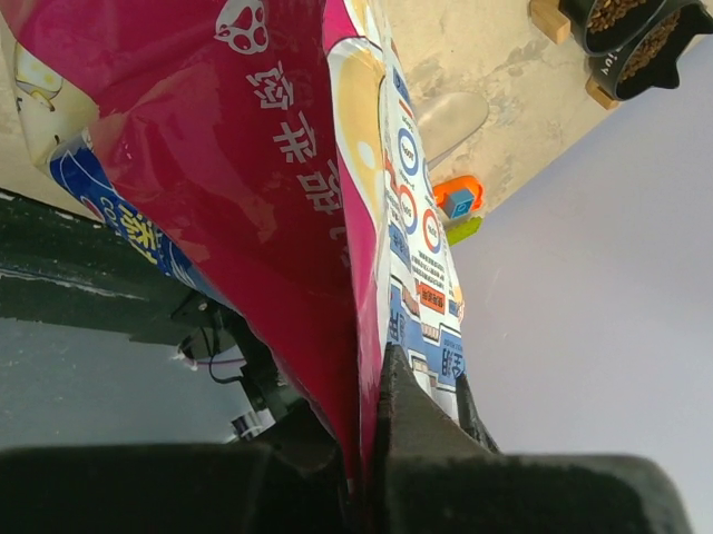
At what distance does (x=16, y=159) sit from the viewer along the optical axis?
1.060 feet

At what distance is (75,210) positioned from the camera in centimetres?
37.3

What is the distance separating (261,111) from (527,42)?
1.458 feet

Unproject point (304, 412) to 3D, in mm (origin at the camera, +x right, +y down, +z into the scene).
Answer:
(-10, 28, 93)

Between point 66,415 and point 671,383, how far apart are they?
2.527 feet

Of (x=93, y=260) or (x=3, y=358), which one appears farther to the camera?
(x=3, y=358)

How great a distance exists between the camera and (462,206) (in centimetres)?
62.0

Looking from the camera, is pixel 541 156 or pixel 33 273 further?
pixel 541 156

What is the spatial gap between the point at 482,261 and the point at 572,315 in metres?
0.165

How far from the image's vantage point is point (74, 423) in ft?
1.956

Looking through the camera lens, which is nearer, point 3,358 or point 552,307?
point 3,358

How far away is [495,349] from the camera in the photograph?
0.737 metres

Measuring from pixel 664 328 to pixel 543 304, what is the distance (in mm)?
173

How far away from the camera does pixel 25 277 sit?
391 mm

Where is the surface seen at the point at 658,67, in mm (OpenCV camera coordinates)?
(385, -255, 570)

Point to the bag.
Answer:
[261, 189]

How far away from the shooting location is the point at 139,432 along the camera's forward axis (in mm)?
710

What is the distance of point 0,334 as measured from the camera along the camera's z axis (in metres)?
0.423
